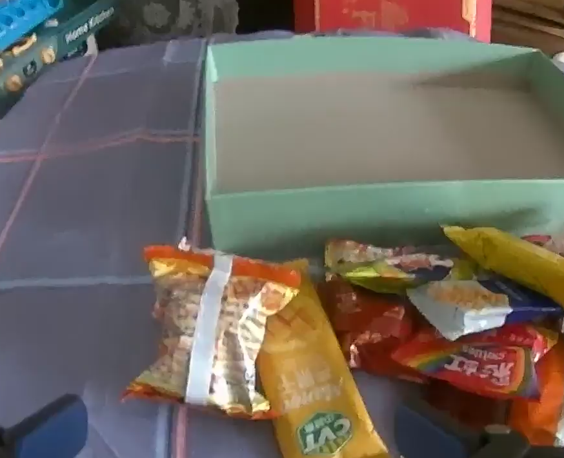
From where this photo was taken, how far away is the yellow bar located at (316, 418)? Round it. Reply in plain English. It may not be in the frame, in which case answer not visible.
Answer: Roughly 23 centimetres from the viewpoint.
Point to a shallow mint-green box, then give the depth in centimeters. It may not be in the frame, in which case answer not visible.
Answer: (426, 202), 31 centimetres
